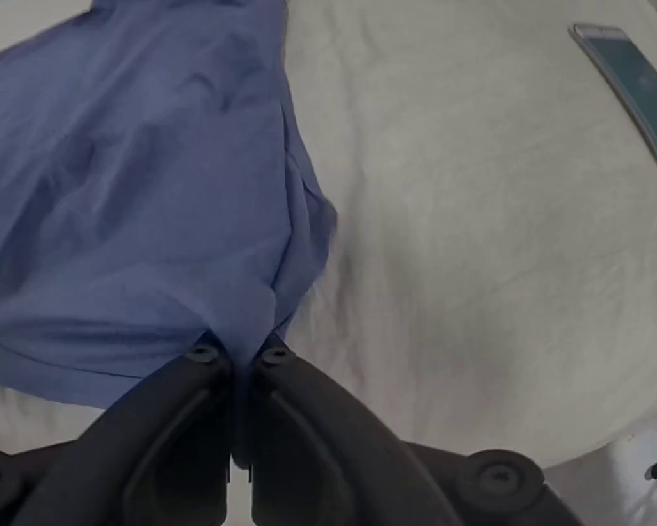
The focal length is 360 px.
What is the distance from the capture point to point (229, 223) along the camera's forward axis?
176 mm

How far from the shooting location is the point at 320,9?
0.28m

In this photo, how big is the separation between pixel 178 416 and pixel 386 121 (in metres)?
0.20

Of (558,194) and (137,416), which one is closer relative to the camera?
(137,416)

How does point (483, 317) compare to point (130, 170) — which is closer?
point (483, 317)

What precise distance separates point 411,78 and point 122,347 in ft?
0.80

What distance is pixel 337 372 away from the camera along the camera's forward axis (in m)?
0.16

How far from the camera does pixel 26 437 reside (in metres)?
0.14

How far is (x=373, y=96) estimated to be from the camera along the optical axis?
22.6cm

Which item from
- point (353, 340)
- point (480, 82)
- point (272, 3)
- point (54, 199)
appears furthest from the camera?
point (272, 3)

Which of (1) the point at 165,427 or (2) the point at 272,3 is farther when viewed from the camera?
(2) the point at 272,3

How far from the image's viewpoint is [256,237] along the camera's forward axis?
0.17 metres

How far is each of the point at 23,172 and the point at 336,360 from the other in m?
0.25

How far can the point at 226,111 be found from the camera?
8.37 inches

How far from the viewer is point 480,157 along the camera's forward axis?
0.20 meters

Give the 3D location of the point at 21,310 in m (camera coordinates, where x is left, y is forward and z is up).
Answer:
(0.157, 0.146, -0.036)

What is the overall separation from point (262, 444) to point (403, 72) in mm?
243

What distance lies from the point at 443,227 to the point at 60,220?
8.67 inches

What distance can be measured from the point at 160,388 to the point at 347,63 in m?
0.25

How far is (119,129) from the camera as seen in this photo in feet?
0.70

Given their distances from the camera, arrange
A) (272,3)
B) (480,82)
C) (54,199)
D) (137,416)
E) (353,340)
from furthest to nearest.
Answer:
(272,3), (480,82), (54,199), (353,340), (137,416)

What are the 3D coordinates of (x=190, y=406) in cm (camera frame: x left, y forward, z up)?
(2.9, 7.6, -3.4)

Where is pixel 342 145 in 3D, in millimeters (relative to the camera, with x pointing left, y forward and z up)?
(-10, 210, 69)
